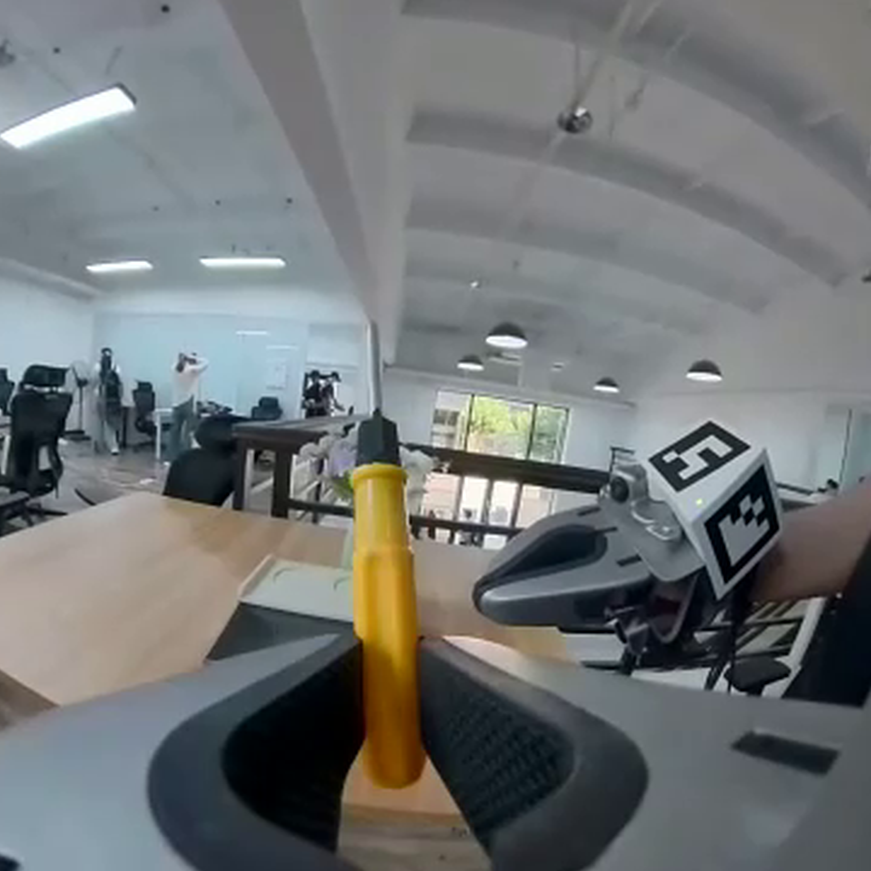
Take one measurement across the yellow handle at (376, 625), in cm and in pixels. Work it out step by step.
Real span: about 1.9 cm
Opposite edges: (353, 627), (416, 623)
Apparent span = sqrt((416 - 353)^2 + (627 - 623)^2) = 63 px
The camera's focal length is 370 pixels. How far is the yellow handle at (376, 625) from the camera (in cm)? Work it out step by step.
Distance from the camera = focal length * real span / apparent span = 370 * 1.9 / 63 = 11.2 cm
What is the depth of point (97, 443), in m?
4.69
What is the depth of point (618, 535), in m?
0.22
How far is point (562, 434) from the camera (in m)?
5.67
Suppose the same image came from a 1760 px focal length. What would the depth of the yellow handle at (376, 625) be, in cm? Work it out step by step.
Distance from the camera = focal length * real span / apparent span = 1760 * 1.9 / 63 = 53.1 cm
